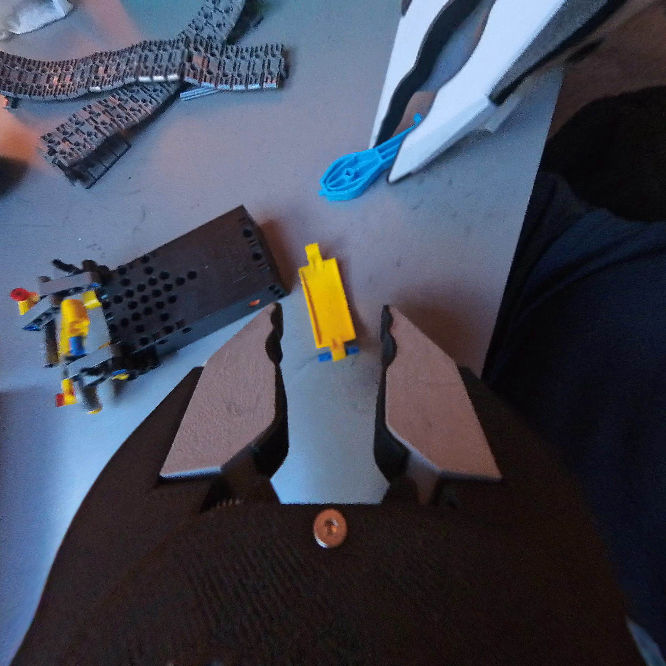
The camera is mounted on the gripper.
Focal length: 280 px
> Let me know the depth of the spot at pixel <445, 237>. Measure in cm. Leave out the unit.
17.6
> Estimate the camera's range to the spot at pixel <167, 322>. Measure in cm. Leave out the unit.
16.3
> Looking at this photo, would you say the spot at pixel <572, 366> is nearer to the camera than the spot at pixel <216, 145>? Answer yes or no.
yes
